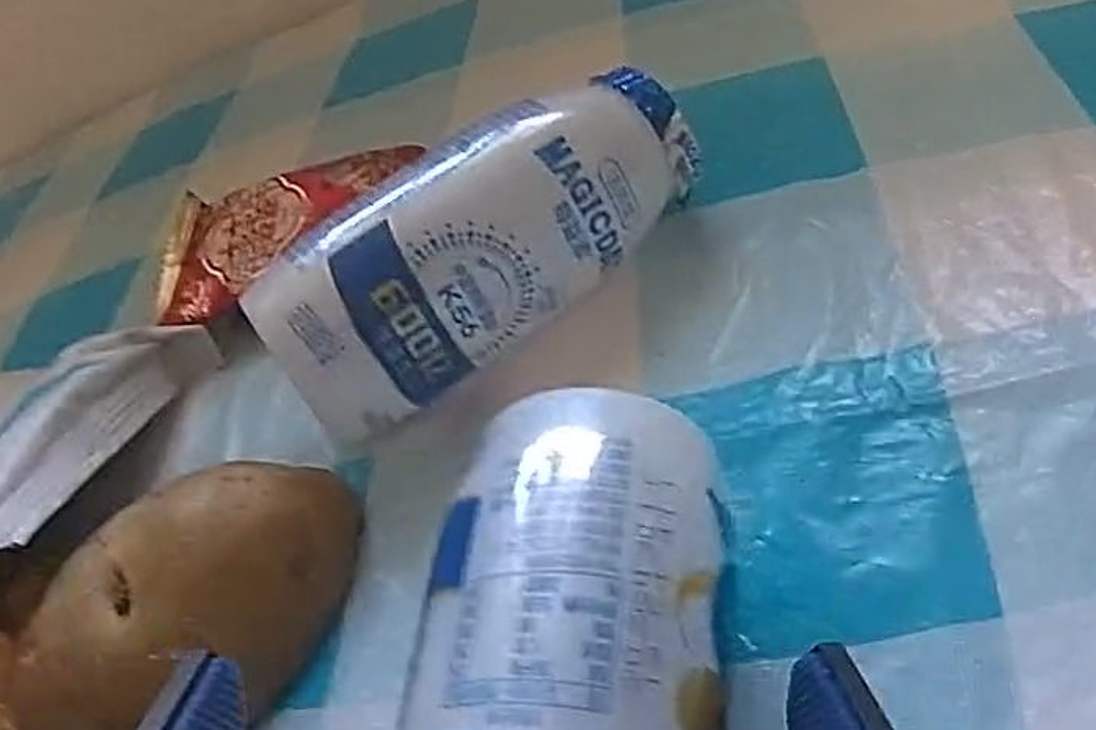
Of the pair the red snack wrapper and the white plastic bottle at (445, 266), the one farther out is the red snack wrapper.
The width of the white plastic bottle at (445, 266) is 0.04 meters.
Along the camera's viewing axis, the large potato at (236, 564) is 0.16 meters out.
